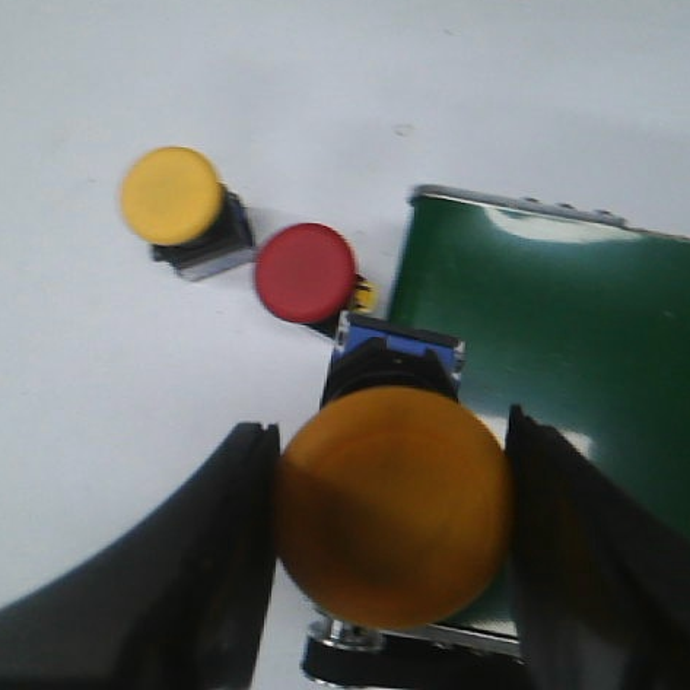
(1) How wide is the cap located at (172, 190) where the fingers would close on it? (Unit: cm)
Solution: I'd put it at 3.8cm.
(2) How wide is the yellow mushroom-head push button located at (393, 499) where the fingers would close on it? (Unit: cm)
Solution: I'd put it at 3.7cm.
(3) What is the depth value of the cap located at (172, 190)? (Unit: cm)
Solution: Approximately 26.9cm.
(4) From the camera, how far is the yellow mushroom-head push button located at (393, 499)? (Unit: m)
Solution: Its depth is about 0.108m.
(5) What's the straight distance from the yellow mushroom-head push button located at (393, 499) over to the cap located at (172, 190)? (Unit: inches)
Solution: Around 7.7in, point to point.
